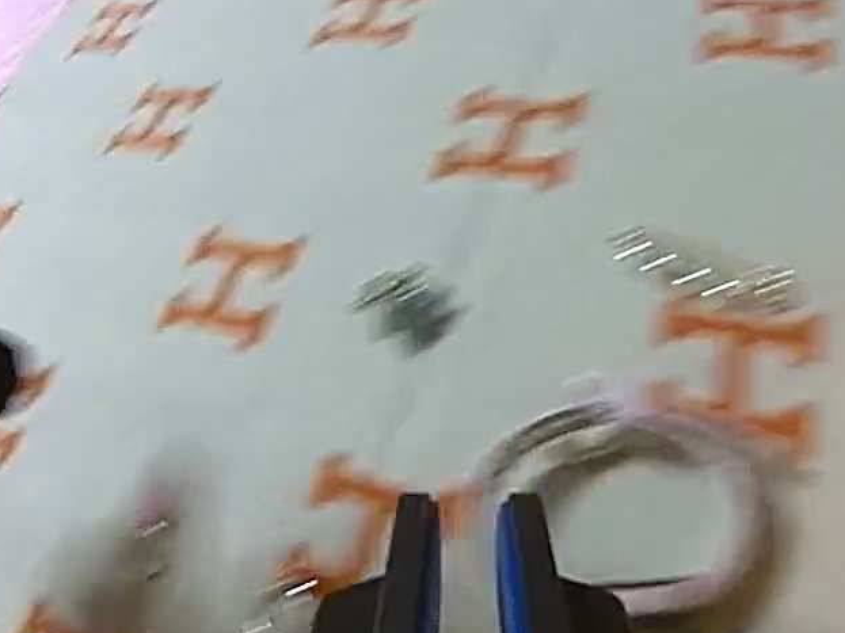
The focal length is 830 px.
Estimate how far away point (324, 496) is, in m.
0.233
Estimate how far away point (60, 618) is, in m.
0.231
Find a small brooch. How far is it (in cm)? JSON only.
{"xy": [411, 302], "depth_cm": 25.5}
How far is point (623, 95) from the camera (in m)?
0.289
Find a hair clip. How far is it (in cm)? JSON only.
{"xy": [699, 271], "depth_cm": 24.1}
